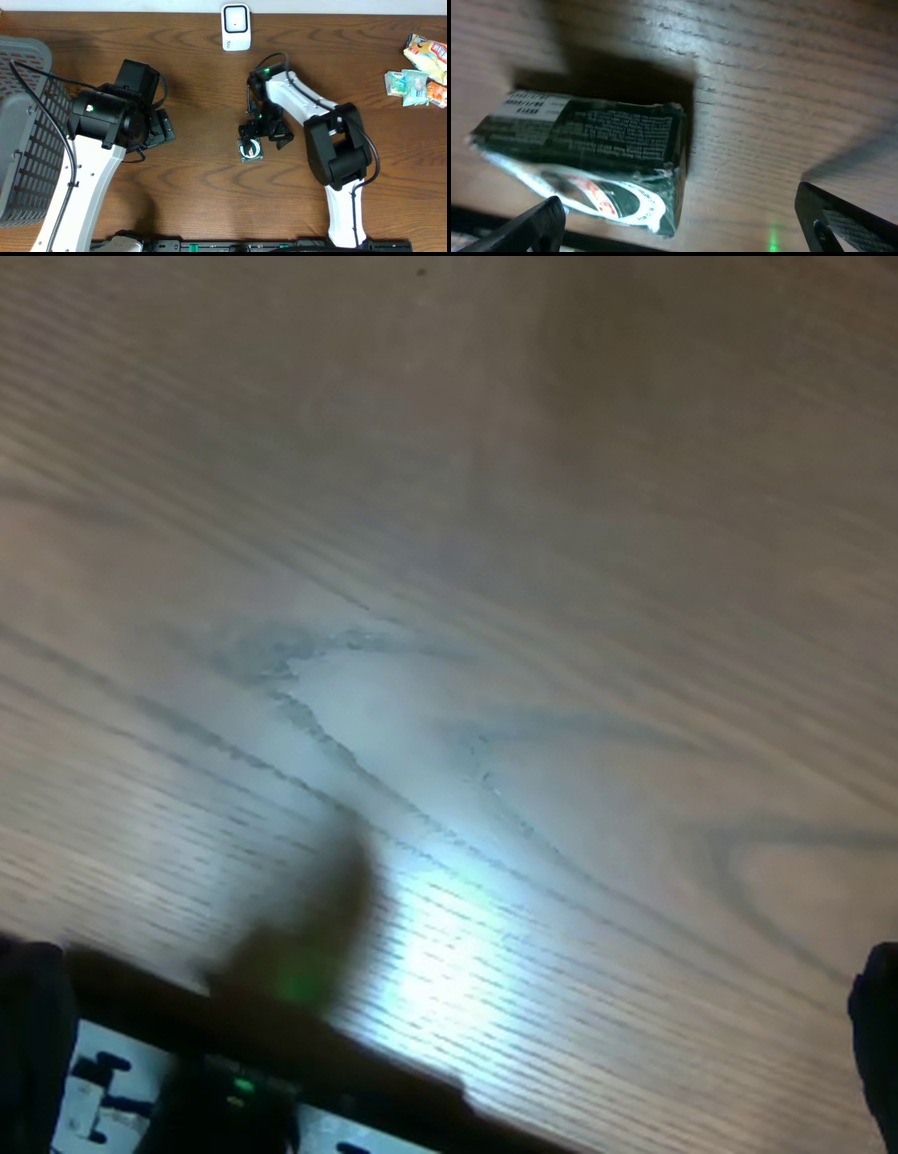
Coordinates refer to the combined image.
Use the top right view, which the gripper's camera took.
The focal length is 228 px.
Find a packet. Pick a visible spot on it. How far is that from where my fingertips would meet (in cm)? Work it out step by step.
Where the fingertips would meet: at (671, 208), depth ≈ 9.5 cm
Packet: at (590, 158), depth ≈ 6.3 cm
Ahead = object depth - fingertip depth = 6.3 - 9.5 = -3.2 cm
Right of the fingertips ≈ -2.3 cm
Down from the fingertips ≈ -2.6 cm
Total distance = √(ahead² + right² + down²) = √((-3.2)² + (-2.3)² + (-2.6)²) = 4.7 cm
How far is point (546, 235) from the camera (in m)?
0.079
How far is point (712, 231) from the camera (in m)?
0.183
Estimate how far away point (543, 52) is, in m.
0.065
